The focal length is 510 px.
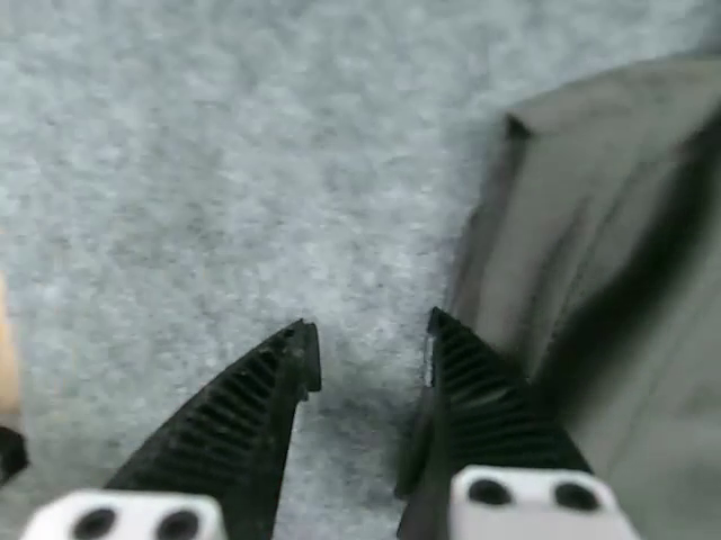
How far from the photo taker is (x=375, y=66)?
0.092m

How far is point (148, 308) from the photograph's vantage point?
122 mm

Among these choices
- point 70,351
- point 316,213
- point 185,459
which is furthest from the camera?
point 70,351

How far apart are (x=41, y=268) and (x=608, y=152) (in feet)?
0.410

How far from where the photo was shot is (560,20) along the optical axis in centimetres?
8.7

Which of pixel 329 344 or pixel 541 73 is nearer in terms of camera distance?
pixel 541 73

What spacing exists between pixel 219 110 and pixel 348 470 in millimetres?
101

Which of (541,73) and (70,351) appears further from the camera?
(70,351)

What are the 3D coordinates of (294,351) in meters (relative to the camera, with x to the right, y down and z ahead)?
(-0.013, 0.020, 0.113)

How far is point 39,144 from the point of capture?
0.106 metres

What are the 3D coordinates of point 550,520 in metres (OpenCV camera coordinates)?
(0.027, 0.035, 0.071)

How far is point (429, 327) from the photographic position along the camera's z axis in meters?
0.117

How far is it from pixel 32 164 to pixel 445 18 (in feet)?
0.291

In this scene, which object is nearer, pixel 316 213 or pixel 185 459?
pixel 185 459

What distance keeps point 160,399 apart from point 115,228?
4.9 centimetres

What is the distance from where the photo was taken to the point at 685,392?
0.371 ft

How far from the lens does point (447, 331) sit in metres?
0.110

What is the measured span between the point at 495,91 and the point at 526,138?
0.011 m

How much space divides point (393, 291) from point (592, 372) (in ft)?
0.155

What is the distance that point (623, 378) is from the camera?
0.112 metres

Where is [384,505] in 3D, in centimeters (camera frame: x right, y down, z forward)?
(0.9, 7.0, 14.8)

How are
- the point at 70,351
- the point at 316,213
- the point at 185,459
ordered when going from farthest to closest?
1. the point at 70,351
2. the point at 316,213
3. the point at 185,459

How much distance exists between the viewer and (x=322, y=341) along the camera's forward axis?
4.82 inches
